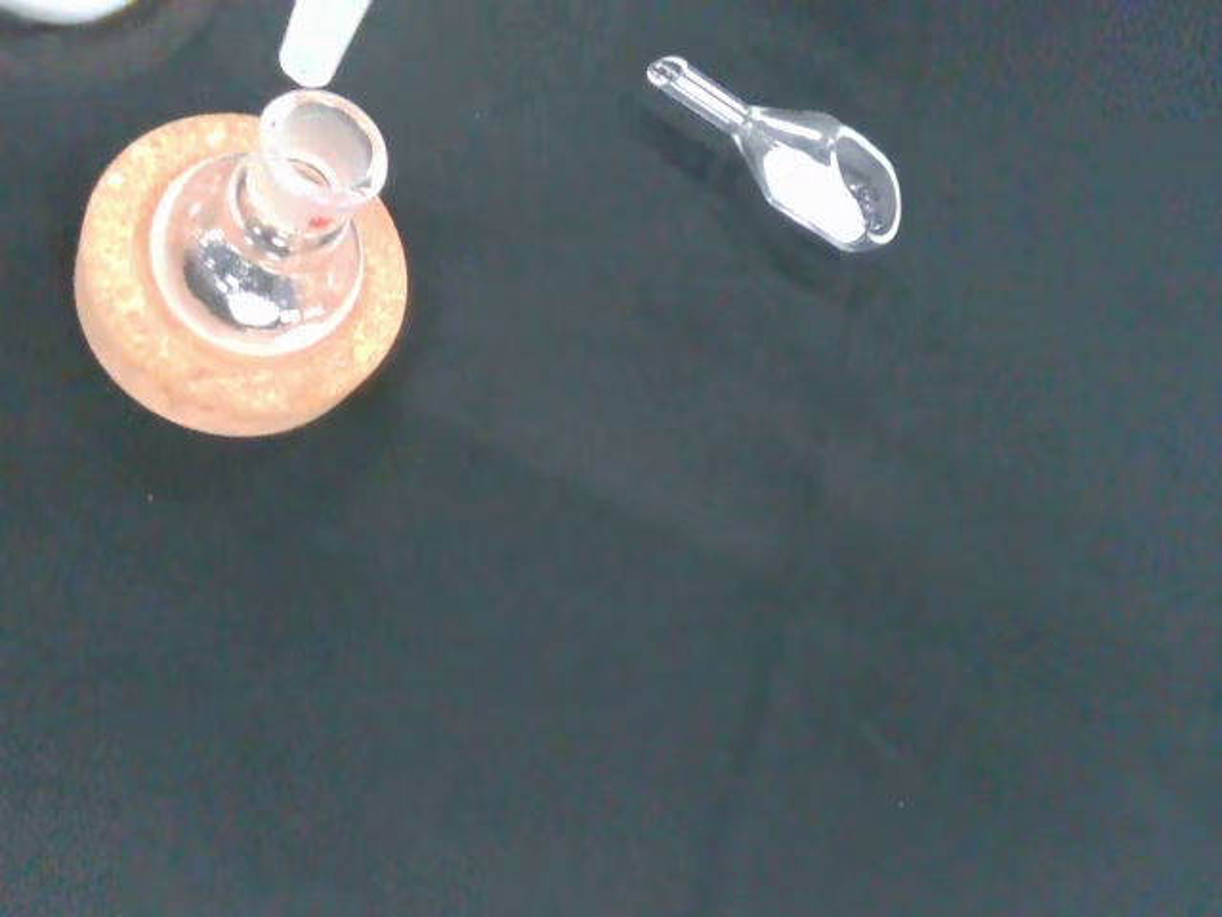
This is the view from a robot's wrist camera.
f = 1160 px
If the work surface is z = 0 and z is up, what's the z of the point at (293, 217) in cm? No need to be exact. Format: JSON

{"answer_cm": 7}

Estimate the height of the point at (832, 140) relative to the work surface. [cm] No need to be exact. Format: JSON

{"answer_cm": 2}

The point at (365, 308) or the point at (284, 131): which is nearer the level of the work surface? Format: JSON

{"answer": "point at (365, 308)"}

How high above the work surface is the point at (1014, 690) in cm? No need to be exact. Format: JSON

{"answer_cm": 0}

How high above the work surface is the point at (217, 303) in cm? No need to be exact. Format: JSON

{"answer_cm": 3}

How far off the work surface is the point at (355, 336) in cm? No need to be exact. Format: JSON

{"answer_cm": 3}

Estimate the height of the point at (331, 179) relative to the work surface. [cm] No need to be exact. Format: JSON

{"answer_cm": 8}

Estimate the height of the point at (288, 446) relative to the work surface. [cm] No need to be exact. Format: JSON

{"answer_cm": 0}

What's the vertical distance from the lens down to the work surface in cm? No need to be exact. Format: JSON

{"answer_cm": 32}

